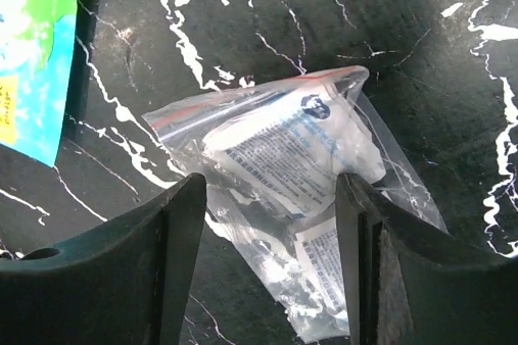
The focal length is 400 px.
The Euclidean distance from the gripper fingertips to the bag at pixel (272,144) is 1.8 cm.
